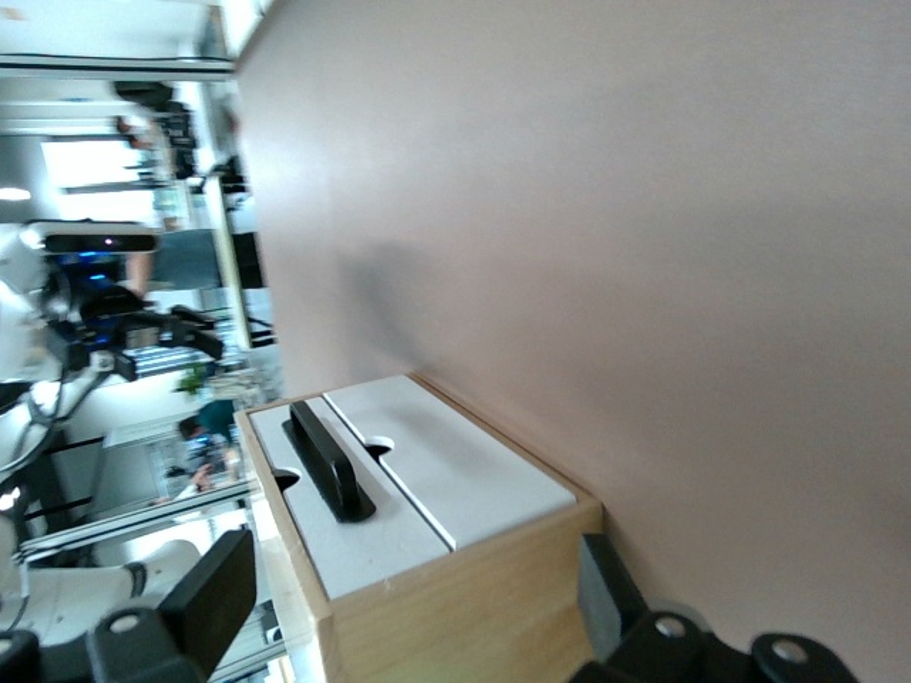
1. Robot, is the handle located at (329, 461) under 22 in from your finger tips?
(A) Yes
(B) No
A
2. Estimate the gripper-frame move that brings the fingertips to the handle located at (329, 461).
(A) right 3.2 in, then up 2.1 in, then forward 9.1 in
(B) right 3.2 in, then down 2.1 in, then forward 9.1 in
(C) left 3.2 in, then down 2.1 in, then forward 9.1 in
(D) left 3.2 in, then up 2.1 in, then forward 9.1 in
C
